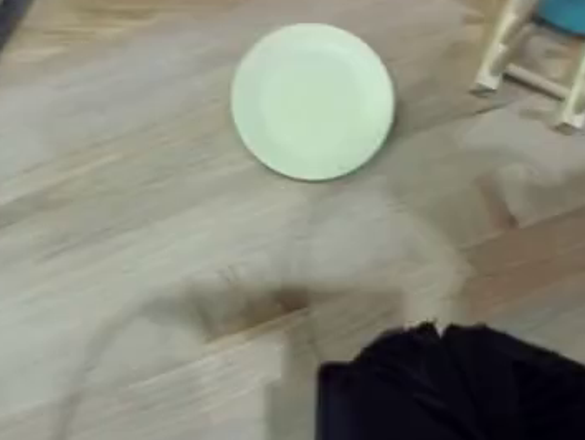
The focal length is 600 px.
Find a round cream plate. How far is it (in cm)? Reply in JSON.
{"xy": [313, 100], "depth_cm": 42.9}
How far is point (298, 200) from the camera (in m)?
0.426
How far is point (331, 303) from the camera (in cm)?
42.0
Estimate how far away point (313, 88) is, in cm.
43.0
